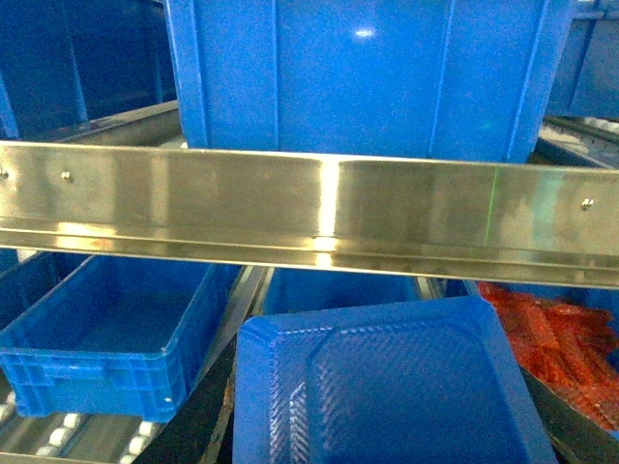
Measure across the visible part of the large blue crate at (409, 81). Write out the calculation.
Real size ≈ 30.4 cm
Edges: (178, 81), (551, 81)
Size in the image = 551 − 178 = 373 px
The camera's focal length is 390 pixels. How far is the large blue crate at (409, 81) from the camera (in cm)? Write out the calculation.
Depth = focal length × real size ÷ size in the image = 390 × 30.4 ÷ 373 = 31.8 cm
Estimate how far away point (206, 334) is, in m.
0.859
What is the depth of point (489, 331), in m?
0.067
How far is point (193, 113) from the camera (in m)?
0.340
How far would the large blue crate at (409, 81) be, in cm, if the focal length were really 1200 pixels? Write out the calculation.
Depth = focal length × real size ÷ size in the image = 1200 × 30.4 ÷ 373 = 97.8 cm
